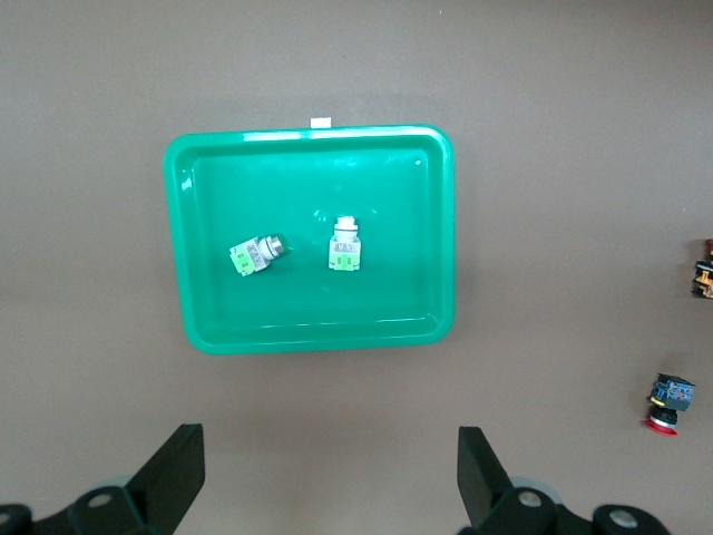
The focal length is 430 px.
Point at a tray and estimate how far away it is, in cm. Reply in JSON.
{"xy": [313, 336], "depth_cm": 54.3}
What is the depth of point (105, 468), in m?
0.595
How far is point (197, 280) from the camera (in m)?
0.530
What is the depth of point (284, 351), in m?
0.539
